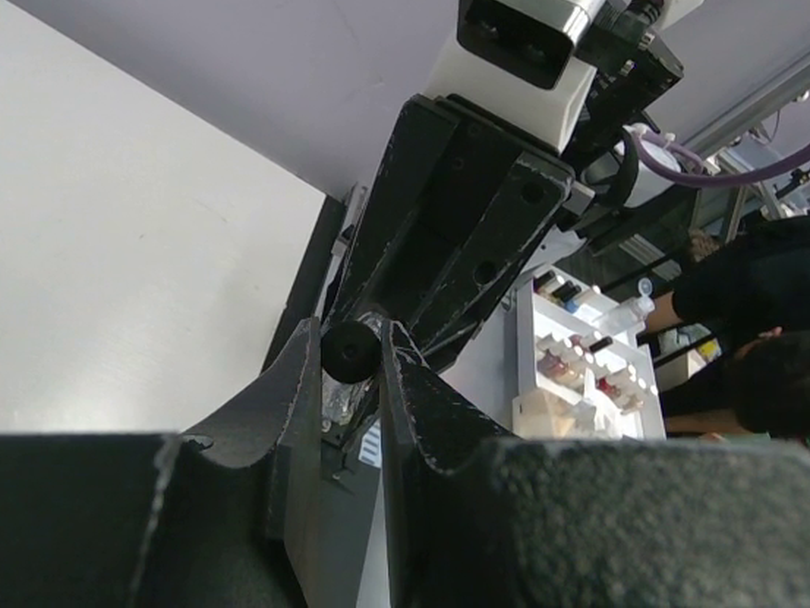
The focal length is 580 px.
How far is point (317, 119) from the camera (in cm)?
80.8
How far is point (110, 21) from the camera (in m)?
0.76
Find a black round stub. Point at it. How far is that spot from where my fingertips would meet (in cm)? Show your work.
Where the fingertips would meet: at (352, 332), depth ≈ 14.9 cm
Black round stub: at (350, 347), depth ≈ 13.8 cm
Ahead = object depth − fingertip depth = 13.8 − 14.9 = -1.1 cm
Right of the fingertips ≈ 0.0 cm
Down from the fingertips ≈ 0.3 cm
Straight-line distance = √(ahead² + right² + down²) = √((-1.1)² + 0.0² + 0.3²) = 1.1 cm
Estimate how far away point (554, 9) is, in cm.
18.0
